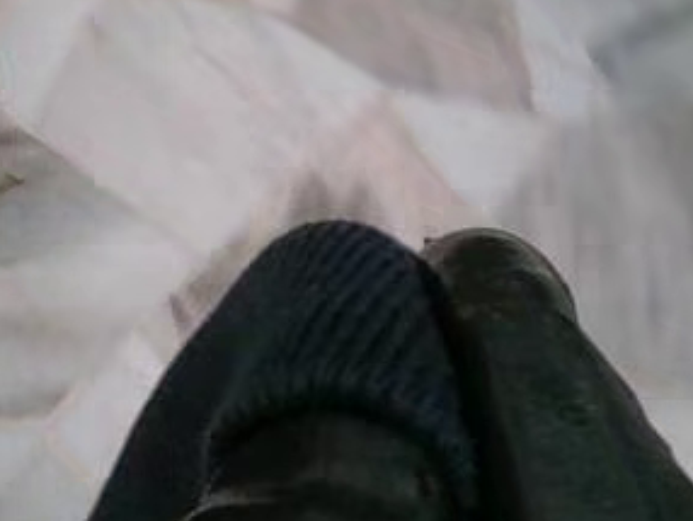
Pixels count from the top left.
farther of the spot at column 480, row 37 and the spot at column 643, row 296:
The spot at column 480, row 37
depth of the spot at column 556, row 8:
1.205 meters
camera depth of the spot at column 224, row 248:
0.929 meters
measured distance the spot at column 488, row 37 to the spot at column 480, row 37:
0.009 meters
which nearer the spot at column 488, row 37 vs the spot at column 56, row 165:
The spot at column 56, row 165
